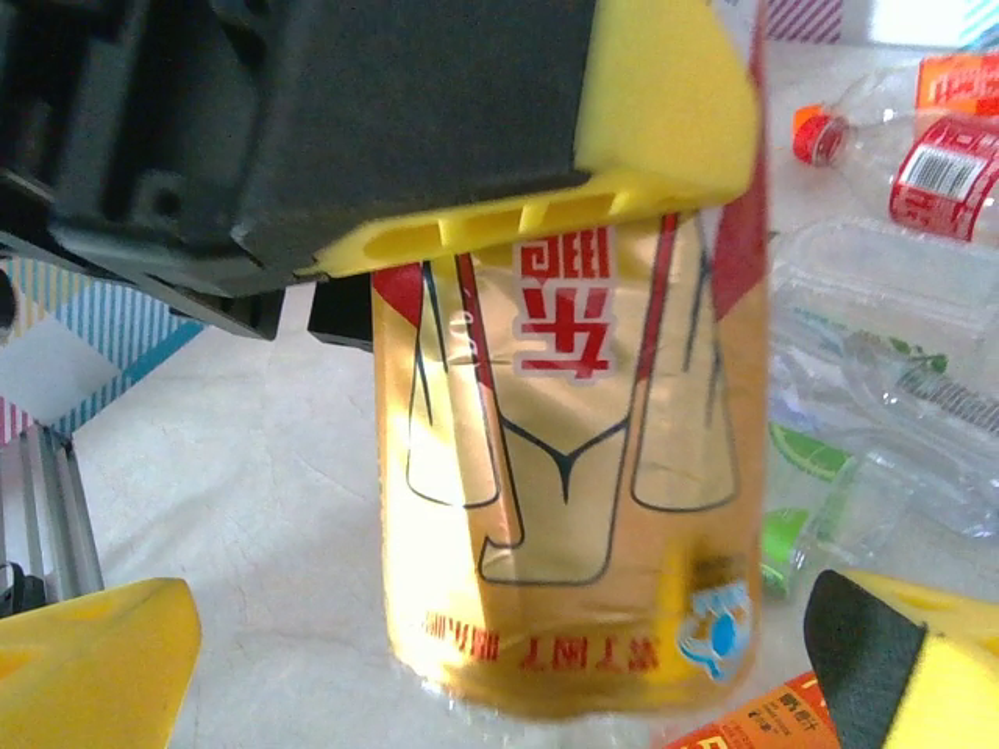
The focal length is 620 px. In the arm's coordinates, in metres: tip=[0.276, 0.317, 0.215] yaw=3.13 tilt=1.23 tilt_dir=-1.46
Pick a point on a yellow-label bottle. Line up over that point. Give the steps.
Yellow-label bottle: at (570, 470)
Spot straight below the gripper: (501, 607)
Error right in the picture ≈ 0.016 m
Error up in the picture ≈ 0.011 m
Picture right, in the arm's axes = (cos(yaw), sin(yaw)) = (cos(3.13), sin(3.13)) = (-1.000, 0.012)
Picture up, in the arm's axes = (-sin(yaw), cos(yaw)) = (-0.012, -1.000)
Move = error right · picture right + error up · picture up = 0.016 · (-1.000, 0.012) + 0.011 · (-0.012, -1.000) = (-0.016, -0.011) m
Target = tip + move = (0.276, 0.317) + (-0.016, -0.011) = (0.260, 0.306) m
Length of the move = √((-0.016)² + (-0.011)²) = 0.019 m
Already lined up (within 0.02 m)? 0.019 < 0.02, so yes
